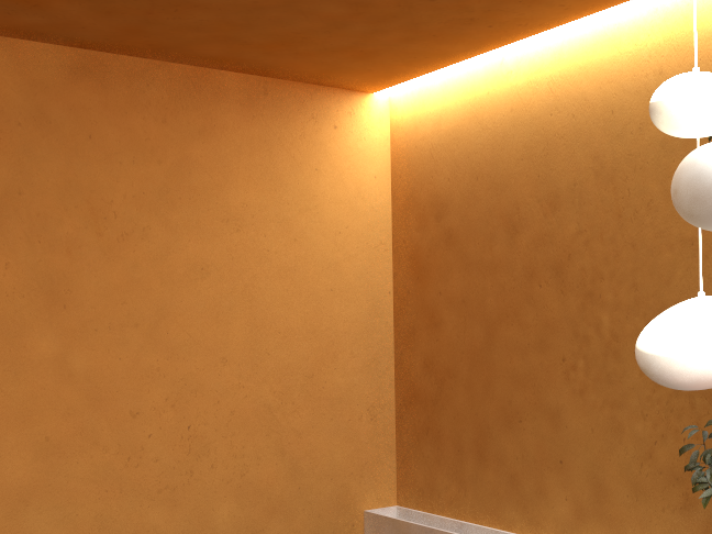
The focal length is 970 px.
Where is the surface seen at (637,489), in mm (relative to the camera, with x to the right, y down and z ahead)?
(1326, 1046, 4477)

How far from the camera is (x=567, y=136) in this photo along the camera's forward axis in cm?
493

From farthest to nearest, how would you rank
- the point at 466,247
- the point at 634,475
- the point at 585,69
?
1. the point at 466,247
2. the point at 585,69
3. the point at 634,475

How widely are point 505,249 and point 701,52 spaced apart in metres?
1.52

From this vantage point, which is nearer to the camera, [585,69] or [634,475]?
[634,475]

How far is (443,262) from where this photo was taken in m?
5.75

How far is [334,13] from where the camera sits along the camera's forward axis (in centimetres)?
463

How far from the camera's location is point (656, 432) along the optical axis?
440cm

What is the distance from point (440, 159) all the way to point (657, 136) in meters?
1.63

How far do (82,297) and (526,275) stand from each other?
232 centimetres

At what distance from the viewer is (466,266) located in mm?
5573

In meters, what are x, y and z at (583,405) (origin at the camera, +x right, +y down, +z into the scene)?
(1.14, 0.69, 4.78)

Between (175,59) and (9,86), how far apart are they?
0.88 m

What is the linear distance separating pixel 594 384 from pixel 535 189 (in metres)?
1.08

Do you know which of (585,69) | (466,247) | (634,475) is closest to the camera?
(634,475)

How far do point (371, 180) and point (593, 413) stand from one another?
2179mm

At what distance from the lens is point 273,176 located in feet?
18.9

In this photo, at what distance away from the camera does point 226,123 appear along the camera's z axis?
562 cm

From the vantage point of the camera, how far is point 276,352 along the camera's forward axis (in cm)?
570

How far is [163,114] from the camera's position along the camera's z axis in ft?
17.8

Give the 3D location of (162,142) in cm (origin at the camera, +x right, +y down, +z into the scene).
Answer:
(-105, -67, 540)

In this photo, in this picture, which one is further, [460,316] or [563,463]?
[460,316]

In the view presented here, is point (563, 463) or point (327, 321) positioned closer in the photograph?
point (563, 463)
